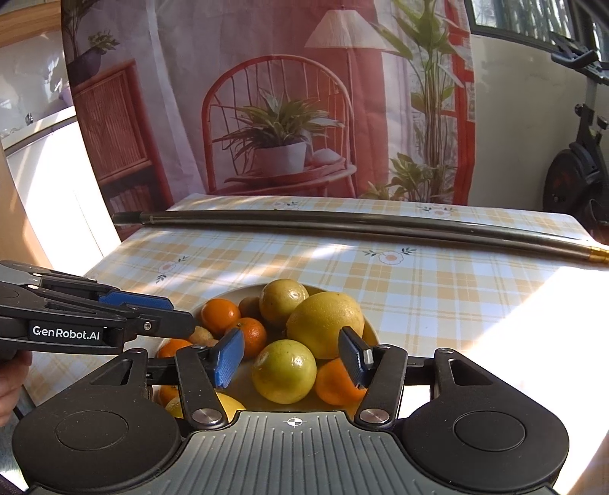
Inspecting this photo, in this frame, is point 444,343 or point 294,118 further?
point 294,118

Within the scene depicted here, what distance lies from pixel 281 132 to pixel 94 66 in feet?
1.816

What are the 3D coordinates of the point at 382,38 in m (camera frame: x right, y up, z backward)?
(0.252, 0.632, -0.572)

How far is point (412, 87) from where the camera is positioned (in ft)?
2.191

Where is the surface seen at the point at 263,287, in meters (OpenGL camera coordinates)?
(-0.029, -0.022, -0.291)

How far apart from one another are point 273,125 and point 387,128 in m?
0.338

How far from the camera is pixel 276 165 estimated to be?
28.87 inches

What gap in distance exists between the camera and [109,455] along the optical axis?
3.8cm

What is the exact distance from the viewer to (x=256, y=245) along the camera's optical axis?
414 mm

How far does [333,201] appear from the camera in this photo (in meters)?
0.515

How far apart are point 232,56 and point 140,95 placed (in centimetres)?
24.9

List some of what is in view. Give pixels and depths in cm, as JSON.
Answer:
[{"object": "cream plate", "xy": [239, 294], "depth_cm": 29.0}, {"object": "big yellow citrus", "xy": [325, 324], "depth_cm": 20.7}, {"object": "long metal rod", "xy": [343, 222], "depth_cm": 39.5}]

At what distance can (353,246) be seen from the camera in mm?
376

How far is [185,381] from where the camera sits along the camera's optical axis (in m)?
0.071

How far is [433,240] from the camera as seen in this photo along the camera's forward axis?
0.357 m

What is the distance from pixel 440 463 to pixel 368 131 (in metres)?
0.839

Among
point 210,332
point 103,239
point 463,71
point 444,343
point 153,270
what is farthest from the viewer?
point 103,239

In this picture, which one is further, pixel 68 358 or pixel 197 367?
pixel 68 358
